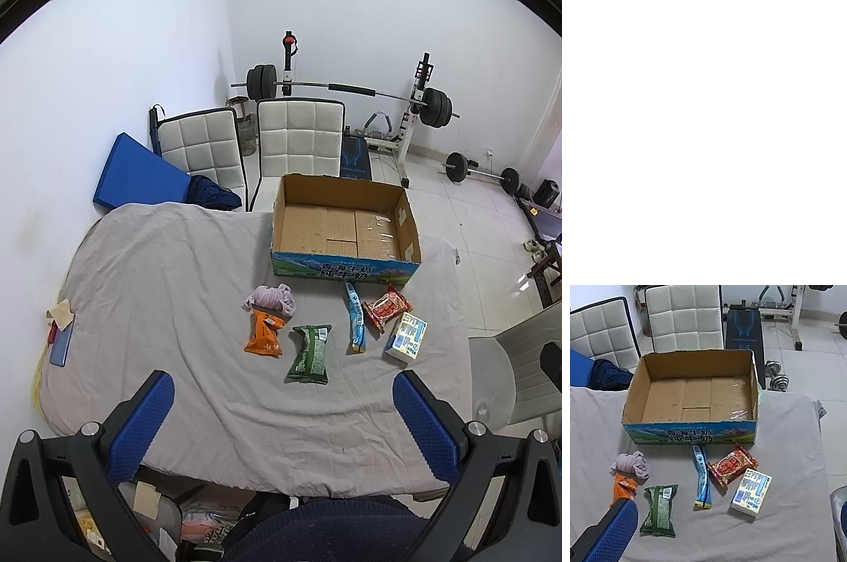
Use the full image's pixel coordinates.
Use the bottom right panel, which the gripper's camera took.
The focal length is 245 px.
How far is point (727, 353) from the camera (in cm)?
67.5
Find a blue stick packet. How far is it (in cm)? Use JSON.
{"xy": [702, 477], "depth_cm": 55.9}
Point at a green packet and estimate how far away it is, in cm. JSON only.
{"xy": [659, 511], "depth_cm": 48.9}
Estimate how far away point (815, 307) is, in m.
2.21
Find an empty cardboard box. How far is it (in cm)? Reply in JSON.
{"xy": [693, 394], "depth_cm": 71.6}
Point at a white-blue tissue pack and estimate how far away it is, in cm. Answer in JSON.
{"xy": [752, 493], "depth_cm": 51.5}
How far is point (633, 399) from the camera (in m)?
0.61
